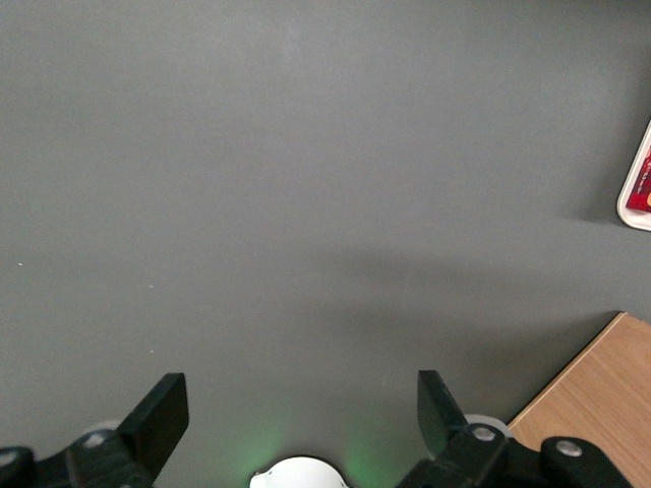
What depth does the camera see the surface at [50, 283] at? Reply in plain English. The surface at [50, 283] lies at roughly 606 millimeters from the camera.
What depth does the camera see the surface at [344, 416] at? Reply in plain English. The surface at [344, 416] lies at roughly 647 millimeters from the camera.
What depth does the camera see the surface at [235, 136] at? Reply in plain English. The surface at [235, 136] lies at roughly 534 millimeters from the camera.
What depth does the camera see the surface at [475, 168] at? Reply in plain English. The surface at [475, 168] lies at roughly 531 millimeters from the camera.
